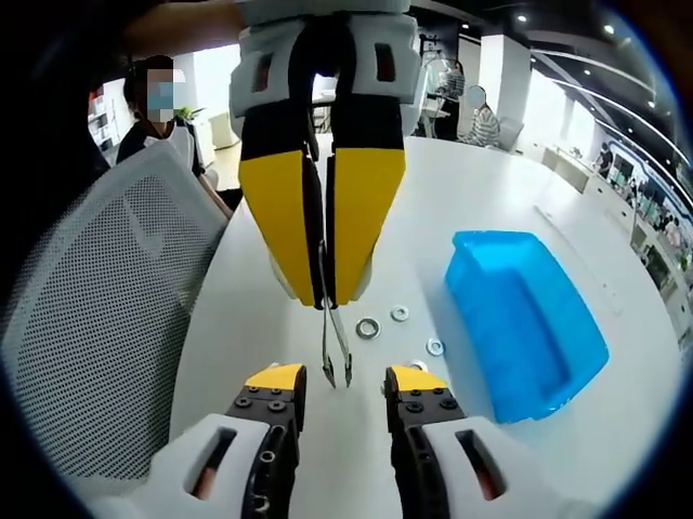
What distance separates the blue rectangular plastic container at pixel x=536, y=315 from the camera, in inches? Approximately 6.9 in.
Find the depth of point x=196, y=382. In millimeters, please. Approximately 133 mm.
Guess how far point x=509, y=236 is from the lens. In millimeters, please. Approximately 190 mm.
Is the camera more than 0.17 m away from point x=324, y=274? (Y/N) N.
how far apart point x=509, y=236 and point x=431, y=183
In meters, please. Approximately 0.227 m.
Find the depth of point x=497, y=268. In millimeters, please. Approximately 216 mm.
